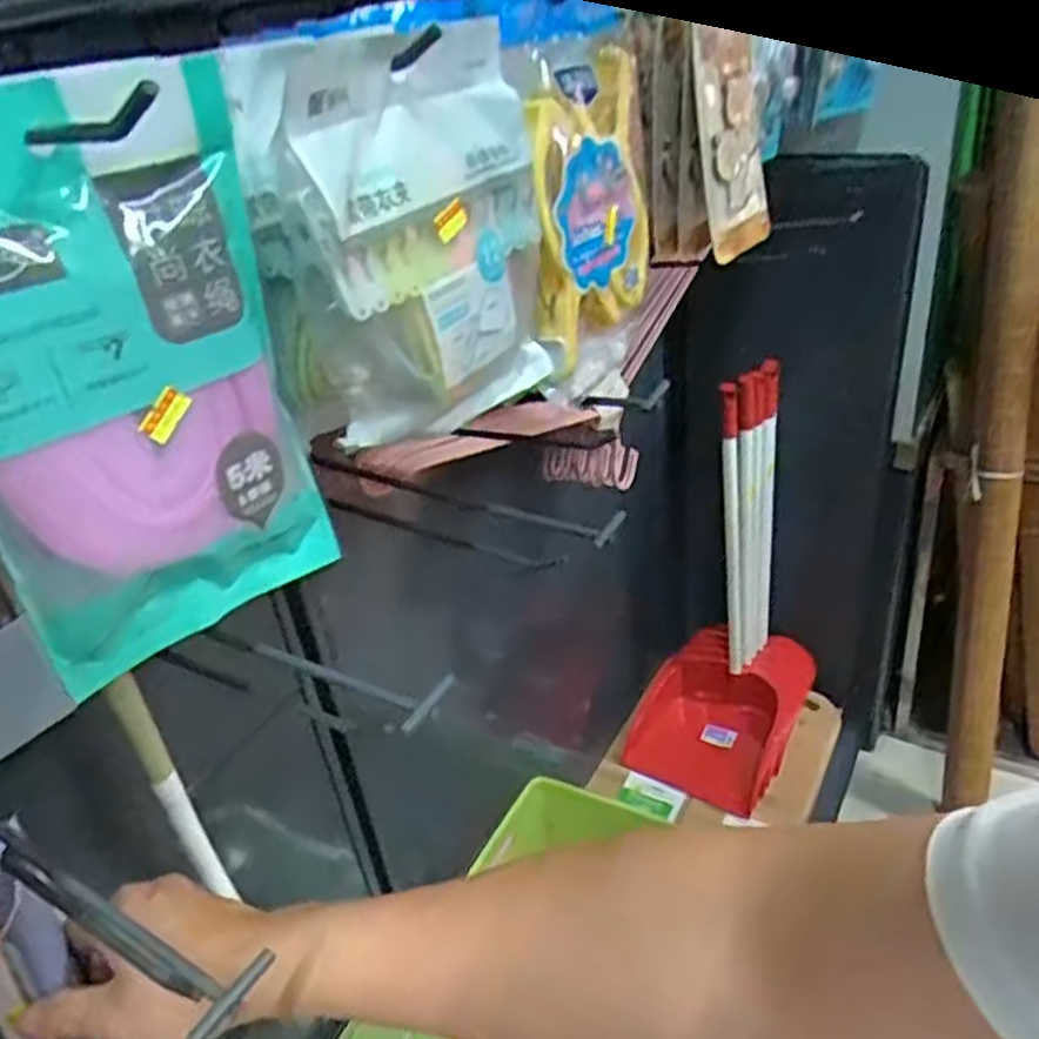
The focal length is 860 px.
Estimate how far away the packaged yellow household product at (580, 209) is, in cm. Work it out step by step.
Endpoints: (545, 57), (564, 377)
True span ≈ 19.5 cm
Apparent span = √((564 − 545)² + (377 − 57)²) = 321 px
Distance = focal length × true span ÷ apparent span = 860 × 19.5 ÷ 321 = 52.2 cm
